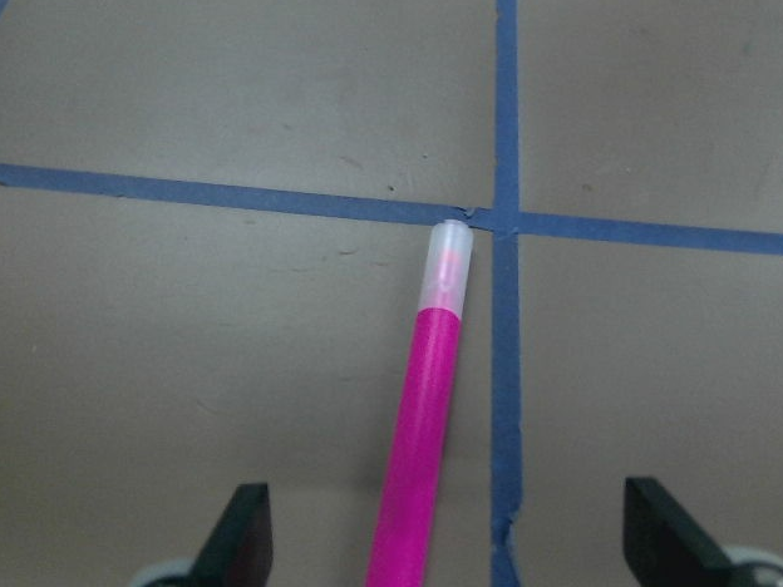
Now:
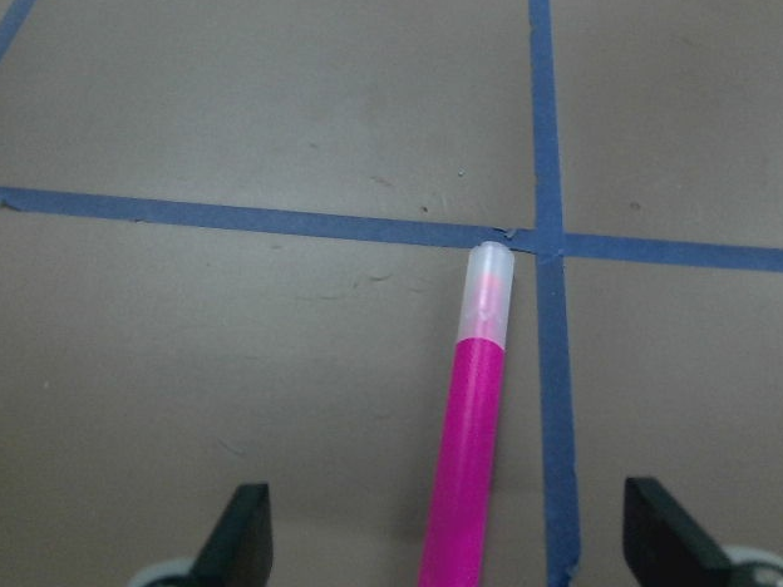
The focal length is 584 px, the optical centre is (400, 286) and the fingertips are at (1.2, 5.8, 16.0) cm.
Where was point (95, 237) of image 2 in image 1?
[79, 211]
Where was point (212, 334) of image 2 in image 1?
[189, 302]
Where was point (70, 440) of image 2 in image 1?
[59, 399]
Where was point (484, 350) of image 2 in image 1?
[443, 319]
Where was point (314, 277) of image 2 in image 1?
[285, 251]
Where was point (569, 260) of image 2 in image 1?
[523, 237]
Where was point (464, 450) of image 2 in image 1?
[420, 410]
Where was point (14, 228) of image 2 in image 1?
[1, 202]
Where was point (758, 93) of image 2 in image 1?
[708, 82]
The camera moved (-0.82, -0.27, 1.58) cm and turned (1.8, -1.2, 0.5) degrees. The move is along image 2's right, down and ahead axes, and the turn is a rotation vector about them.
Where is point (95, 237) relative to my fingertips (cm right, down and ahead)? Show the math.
Match in image 1: (79, 211)
Lens distortion: small
Without the rotation = (79, 211) rotated by (-1.8, 1.2, -0.5) degrees = (95, 233)
Shift in y = 233 - 237 = -4 px, too small to triangulate
Estimated depth ~ 21.3 cm
Right of the camera = (x - centre x) * depth / focal length = (95 - 400) * 21.3 / 584 = -11.1 cm
Down from the camera = (y - centre y) * depth / focal length = (237 - 286) * 21.3 / 584 = -1.8 cm
From the fingertips = (right, down, depth) - fingertips = (-11.1, -1.8, 21.3) - (1.2, 5.8, 16.0) = (-12.3, -7.6, 5.3) cm
Would the fingertips close on that exact spot? no
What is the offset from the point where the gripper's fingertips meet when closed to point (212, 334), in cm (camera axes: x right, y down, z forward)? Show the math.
Match in image 1: (189, 302)
Lens distortion: small, but the point shifts too little to triangulate reliably
Estimated depth ~ 19.6 cm
Right of the camera = (x - centre x) * depth / focal length = (212 - 400) * 19.6 / 584 = -6.3 cm
Down from the camera = (y - centre y) * depth / focal length = (334 - 286) * 19.6 / 584 = 1.6 cm
From the fingertips = (right, down, depth) - fingertips = (-6.3, 1.6, 19.6) - (1.2, 5.8, 16.0) = (-7.5, -4.2, 3.6) cm
Would the fingertips close on that exact spot? no
